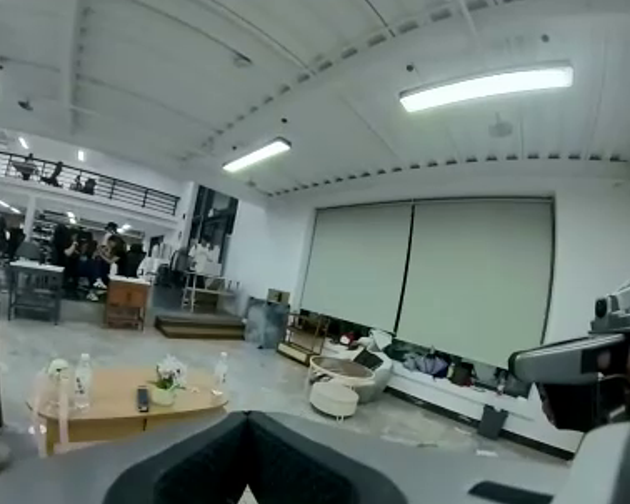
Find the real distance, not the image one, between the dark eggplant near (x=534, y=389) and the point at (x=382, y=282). no dark eggplant visible
Is the distance from the camera to the coffee table near (x=114, y=403) smaller than the distance from the camera to the point at (x=397, y=398)? Answer yes or no. yes
